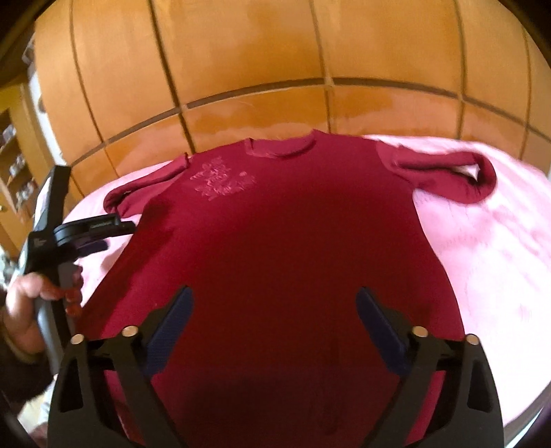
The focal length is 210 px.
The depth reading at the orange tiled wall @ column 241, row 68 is 37.3 centimetres.
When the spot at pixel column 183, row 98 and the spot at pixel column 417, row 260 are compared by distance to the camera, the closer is the spot at pixel column 417, row 260.
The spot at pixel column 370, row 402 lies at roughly 9.7 centimetres from the camera.
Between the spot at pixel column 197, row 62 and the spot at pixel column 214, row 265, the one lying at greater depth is the spot at pixel column 197, row 62.
